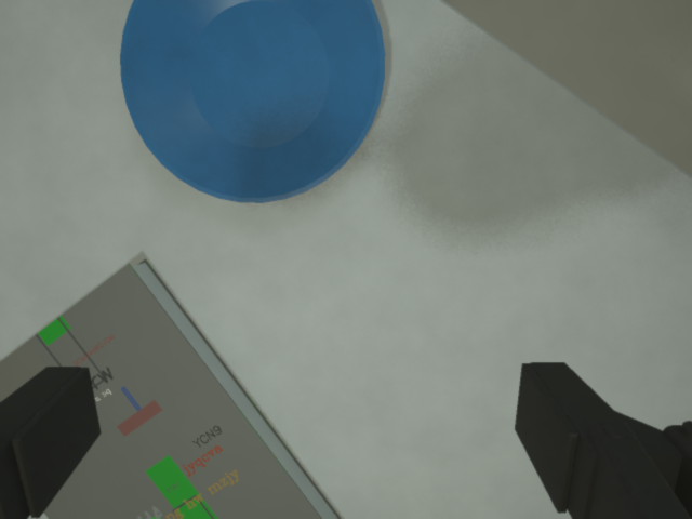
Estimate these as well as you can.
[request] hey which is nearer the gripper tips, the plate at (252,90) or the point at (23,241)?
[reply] The plate.
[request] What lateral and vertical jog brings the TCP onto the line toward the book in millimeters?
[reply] 107mm to the left and 121mm down.
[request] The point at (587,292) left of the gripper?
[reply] No.
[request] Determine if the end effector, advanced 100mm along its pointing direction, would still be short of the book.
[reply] Yes.
